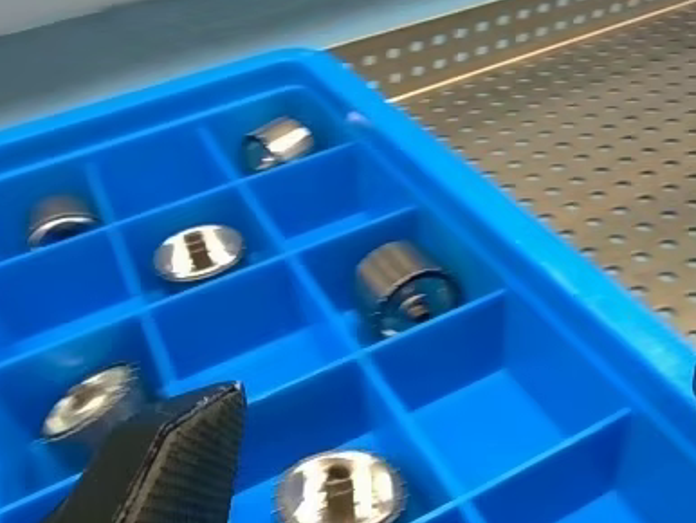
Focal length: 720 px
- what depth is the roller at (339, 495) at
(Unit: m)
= 0.182
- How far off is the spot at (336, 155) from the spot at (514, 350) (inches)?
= 4.8
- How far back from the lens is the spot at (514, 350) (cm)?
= 22.5
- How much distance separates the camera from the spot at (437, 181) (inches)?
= 9.7
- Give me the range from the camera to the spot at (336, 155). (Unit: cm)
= 30.3
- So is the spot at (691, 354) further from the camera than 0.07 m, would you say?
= Yes
